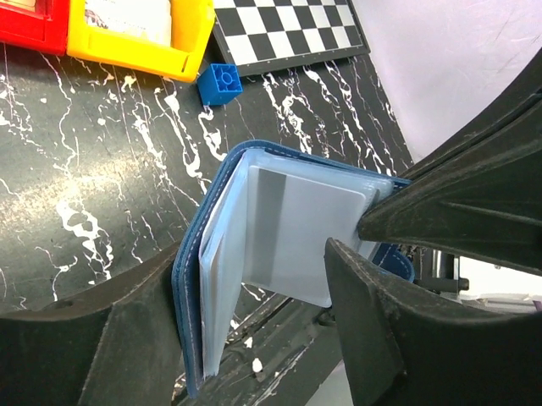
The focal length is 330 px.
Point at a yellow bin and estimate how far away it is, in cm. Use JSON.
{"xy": [135, 55], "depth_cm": 30.8}
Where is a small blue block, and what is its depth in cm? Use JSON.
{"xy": [220, 83], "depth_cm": 36.3}
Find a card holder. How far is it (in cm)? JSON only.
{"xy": [280, 228], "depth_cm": 16.0}
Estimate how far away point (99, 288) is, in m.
0.088
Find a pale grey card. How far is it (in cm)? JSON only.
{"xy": [305, 224], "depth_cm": 15.5}
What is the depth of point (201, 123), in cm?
38.4
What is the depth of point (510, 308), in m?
0.351
